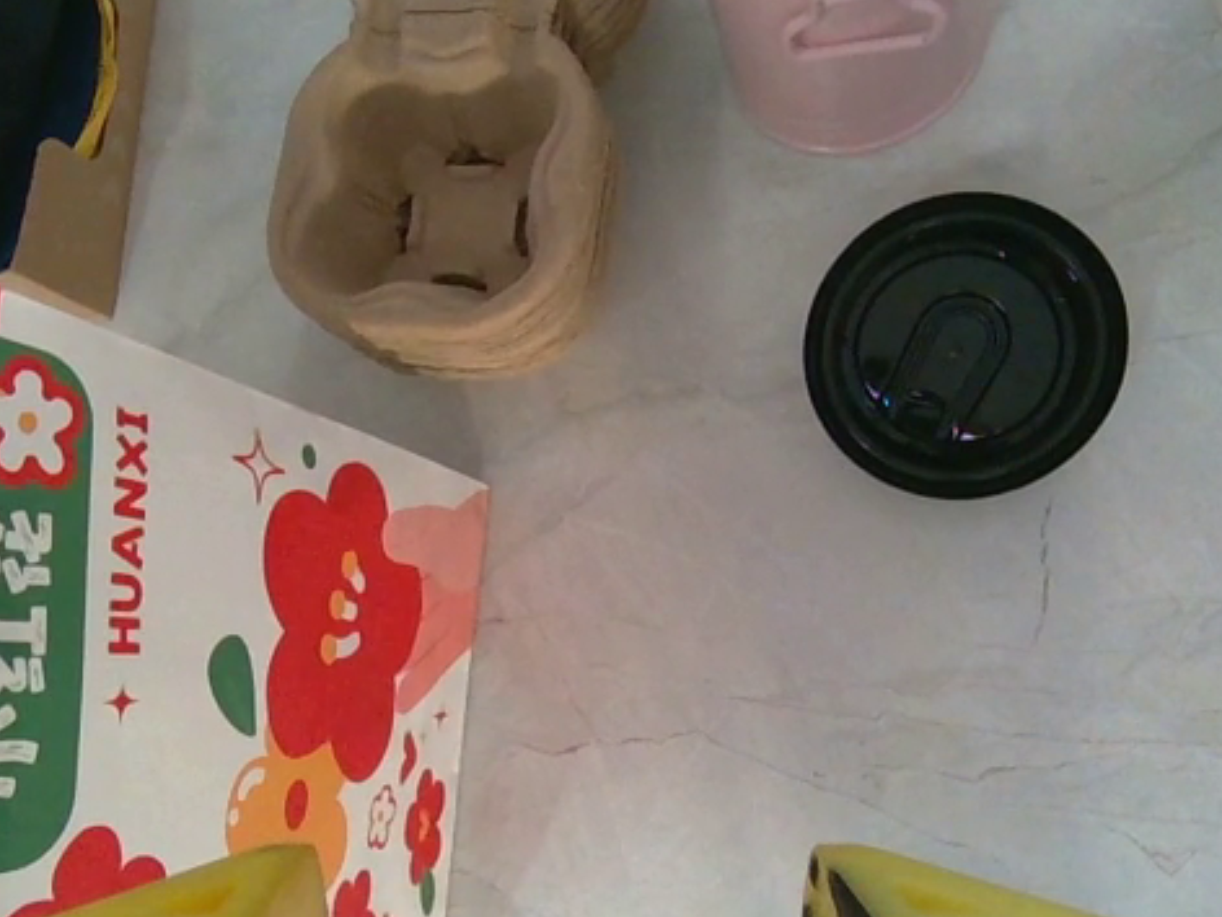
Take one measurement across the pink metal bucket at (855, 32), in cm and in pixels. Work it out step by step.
Physical span ≈ 9.0 cm
Opposite edges: (718, 24), (992, 18)
Span in the image = √((992 - 718)² + (24 - 18)²) = 274 px
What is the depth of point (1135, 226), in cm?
33.2
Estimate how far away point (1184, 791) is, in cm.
30.2
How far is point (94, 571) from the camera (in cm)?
19.8
